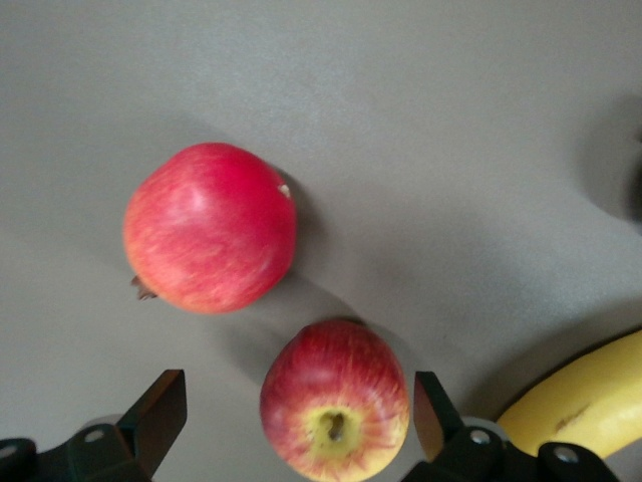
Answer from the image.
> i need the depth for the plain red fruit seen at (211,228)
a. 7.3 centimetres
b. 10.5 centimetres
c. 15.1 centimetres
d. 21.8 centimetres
c
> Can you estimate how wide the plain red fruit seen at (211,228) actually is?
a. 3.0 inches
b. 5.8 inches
a
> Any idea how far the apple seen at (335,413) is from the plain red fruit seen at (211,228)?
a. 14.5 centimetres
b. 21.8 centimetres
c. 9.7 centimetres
c
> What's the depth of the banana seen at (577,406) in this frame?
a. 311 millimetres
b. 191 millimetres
b
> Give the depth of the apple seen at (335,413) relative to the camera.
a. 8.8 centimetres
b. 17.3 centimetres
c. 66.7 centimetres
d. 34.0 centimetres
b
